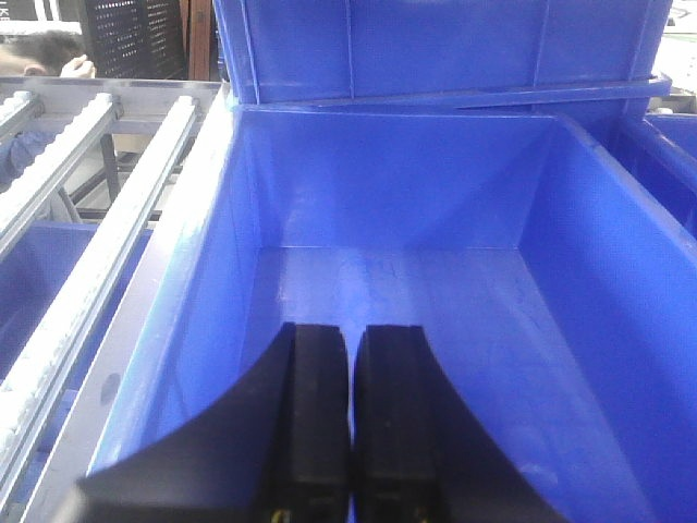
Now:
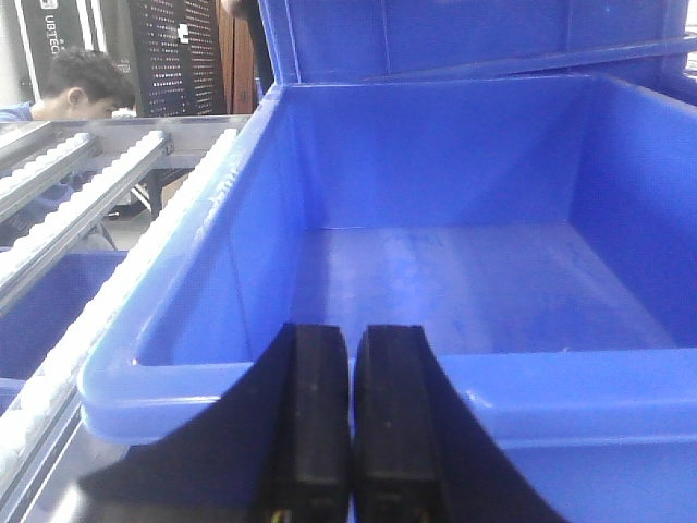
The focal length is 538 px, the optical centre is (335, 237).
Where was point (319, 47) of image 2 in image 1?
[280, 65]
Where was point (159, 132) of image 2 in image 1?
[107, 95]
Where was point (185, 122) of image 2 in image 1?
[136, 85]
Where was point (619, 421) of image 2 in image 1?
out of view
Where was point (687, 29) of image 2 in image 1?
[653, 72]
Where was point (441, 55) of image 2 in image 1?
[407, 82]
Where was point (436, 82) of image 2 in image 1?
[399, 113]
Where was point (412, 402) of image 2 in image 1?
on the gripper
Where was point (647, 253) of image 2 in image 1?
[585, 315]
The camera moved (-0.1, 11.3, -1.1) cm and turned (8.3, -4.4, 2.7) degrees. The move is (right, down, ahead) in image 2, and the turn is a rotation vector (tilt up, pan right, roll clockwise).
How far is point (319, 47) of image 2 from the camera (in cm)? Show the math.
Match in image 1: (280, 65)
Lens distortion: small
With the camera's turn undone = (280, 65) rotated by (-8.3, 4.4, -2.7) degrees = (317, 150)
Shift in y = 150 − 47 = 103 px
Pixels from centre = 150 − 237 = -87 px
Depth = (focal length × move down − pixels from centre × move ahead) ÷ shift = (538 × 11.3 − (-87) × (-1.1)) ÷ 103 = (6079.4 − 95.7) ÷ 103 = 5983.7 ÷ 103 = 58.1 cm
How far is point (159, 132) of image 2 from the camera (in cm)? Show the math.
Match in image 1: (107, 95)
Lens distortion: small
With the camera's turn undone = (107, 95) rotated by (-8.3, 4.4, -2.7) degrees = (155, 188)
Shift in y = 188 − 132 = 56 px
Pixels from centre = 188 − 237 = -49 px
Depth = (focal length × move down − pixels from centre × move ahead) ÷ shift = (538 × 11.3 − (-49) × (-1.1)) ÷ 56 = (6079.4 − 53.9) ÷ 56 = 6025.5 ÷ 56 = 107.6 cm
